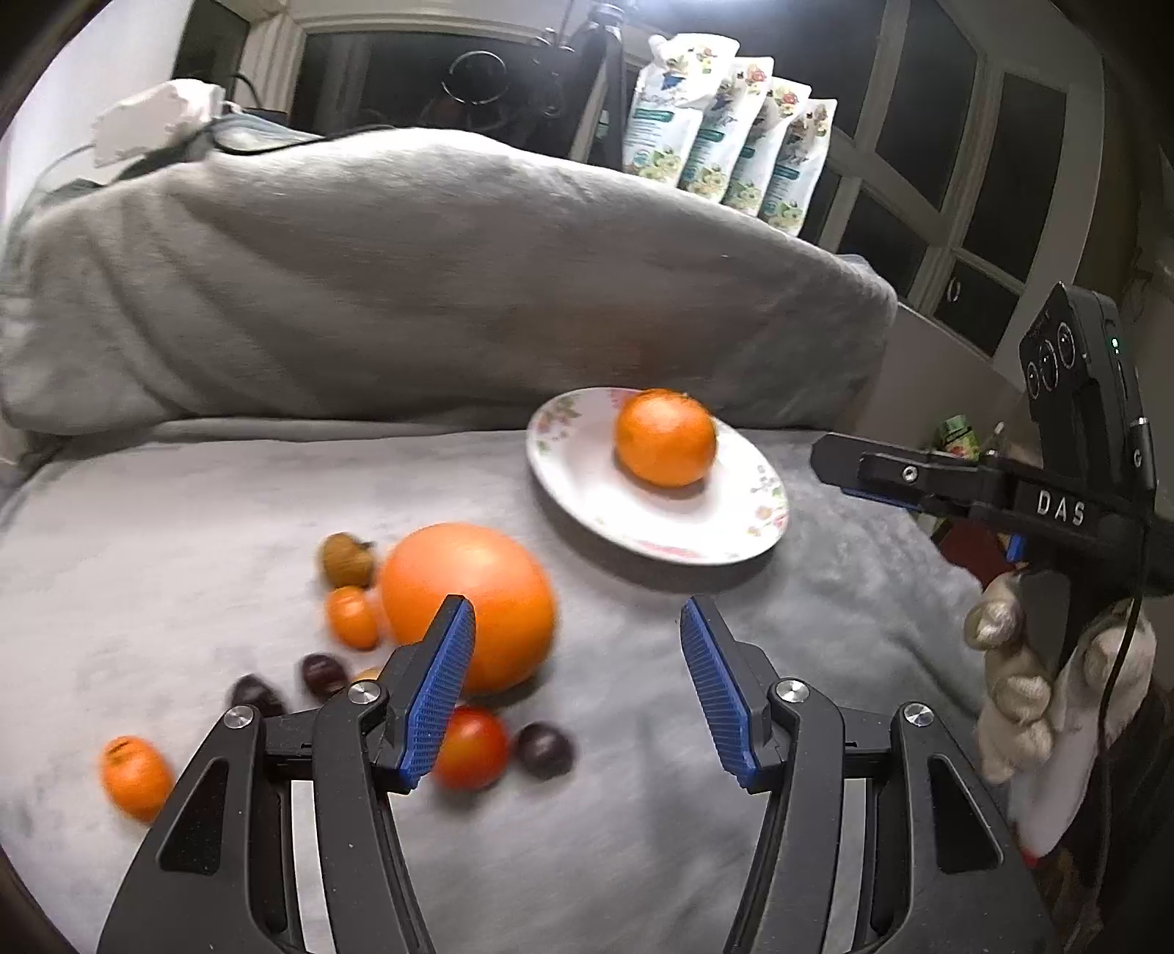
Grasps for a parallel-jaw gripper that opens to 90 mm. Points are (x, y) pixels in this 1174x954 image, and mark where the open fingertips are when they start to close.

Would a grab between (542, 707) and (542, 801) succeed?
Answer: Yes

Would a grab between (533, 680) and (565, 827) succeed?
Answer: Yes

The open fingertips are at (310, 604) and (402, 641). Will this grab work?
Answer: Yes

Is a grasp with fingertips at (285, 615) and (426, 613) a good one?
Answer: Yes

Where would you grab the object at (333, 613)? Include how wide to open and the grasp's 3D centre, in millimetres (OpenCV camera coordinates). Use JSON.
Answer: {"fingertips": [[307, 636], [399, 609]], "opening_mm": 46, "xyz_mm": [-101, 61, 179]}

